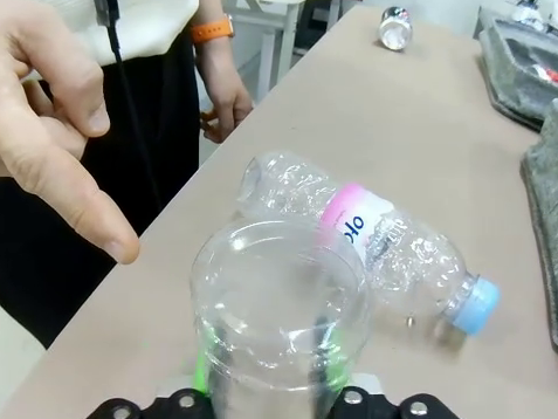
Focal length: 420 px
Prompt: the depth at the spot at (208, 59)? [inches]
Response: 20.8 in

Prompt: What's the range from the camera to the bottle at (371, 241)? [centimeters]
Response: 22.3 cm

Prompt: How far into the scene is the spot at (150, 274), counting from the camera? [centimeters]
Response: 24.2 cm

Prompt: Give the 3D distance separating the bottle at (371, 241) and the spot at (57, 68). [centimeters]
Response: 17.7 cm

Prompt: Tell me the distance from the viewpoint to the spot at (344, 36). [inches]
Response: 24.7 in

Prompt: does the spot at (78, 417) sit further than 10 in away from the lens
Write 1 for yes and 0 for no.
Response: 0

